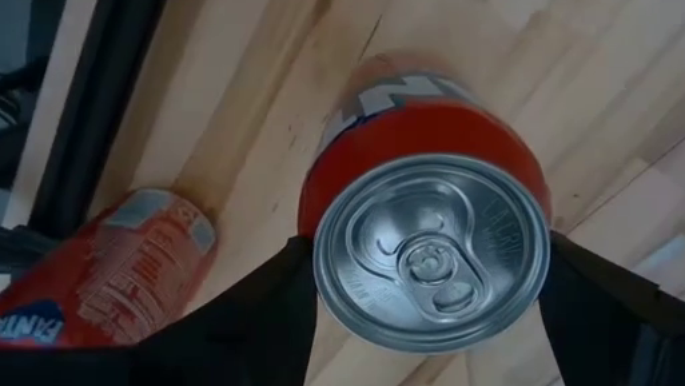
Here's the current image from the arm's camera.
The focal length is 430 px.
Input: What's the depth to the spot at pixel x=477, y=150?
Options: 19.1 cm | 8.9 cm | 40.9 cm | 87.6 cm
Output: 8.9 cm
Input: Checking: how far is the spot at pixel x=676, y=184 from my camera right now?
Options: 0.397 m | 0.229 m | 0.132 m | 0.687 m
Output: 0.229 m
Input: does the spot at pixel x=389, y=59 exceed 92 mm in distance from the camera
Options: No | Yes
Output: Yes
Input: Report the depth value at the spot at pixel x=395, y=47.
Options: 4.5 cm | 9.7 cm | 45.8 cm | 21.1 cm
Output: 21.1 cm
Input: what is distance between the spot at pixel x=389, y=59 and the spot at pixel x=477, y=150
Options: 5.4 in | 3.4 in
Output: 5.4 in
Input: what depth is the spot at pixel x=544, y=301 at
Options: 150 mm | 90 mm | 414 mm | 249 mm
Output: 90 mm
